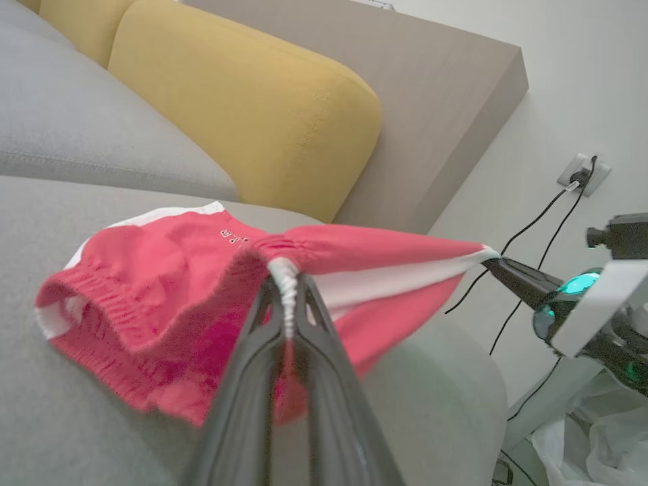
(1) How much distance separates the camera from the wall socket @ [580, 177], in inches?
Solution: ~33.3 in
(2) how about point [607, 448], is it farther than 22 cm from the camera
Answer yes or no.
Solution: Yes
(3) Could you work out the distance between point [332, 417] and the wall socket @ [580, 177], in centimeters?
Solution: ~101.1 cm
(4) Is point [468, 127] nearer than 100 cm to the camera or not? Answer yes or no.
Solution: Yes
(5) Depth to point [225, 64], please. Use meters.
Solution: ~0.855 m
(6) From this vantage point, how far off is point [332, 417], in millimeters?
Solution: ~60 mm
